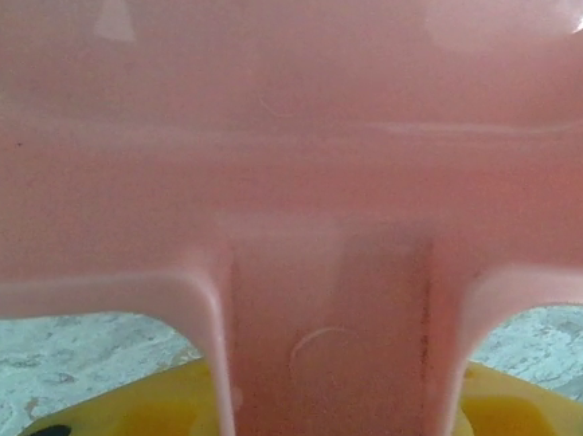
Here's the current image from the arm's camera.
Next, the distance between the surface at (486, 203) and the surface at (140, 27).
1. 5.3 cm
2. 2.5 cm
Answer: 1.
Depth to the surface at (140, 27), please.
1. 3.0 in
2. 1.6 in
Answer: 1.
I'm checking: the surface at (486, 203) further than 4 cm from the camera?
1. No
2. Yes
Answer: 2.
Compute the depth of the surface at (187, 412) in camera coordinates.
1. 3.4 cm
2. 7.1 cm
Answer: 2.
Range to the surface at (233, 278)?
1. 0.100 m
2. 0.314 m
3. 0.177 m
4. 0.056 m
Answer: 4.
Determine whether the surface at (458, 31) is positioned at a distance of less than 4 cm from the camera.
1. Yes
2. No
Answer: 2.
